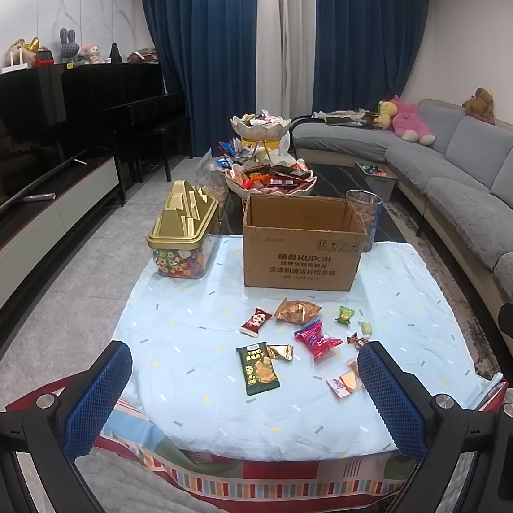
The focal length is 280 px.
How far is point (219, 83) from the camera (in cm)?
232.5
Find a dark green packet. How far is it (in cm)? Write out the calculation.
Pixel: (259, 374)
Edge pixels: (243, 372), (272, 365)
Apparent size = sqrt((272 - 243)^2 + (372 - 365)^2) = 30 px
Physical size ≈ 4.7 cm
Depth = focal length * physical size / apparent size = 280 * 4.7 / 30 = 43.9 cm
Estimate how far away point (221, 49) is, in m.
2.106
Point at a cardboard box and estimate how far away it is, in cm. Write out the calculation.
Pixel: (298, 242)
Edge pixels: (243, 240), (363, 245)
Apparent size = sqrt((363 - 243)^2 + (245 - 240)^2) = 120 px
Physical size ≈ 22.7 cm
Depth = focal length * physical size / apparent size = 280 * 22.7 / 120 = 53.0 cm
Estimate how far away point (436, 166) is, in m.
1.377
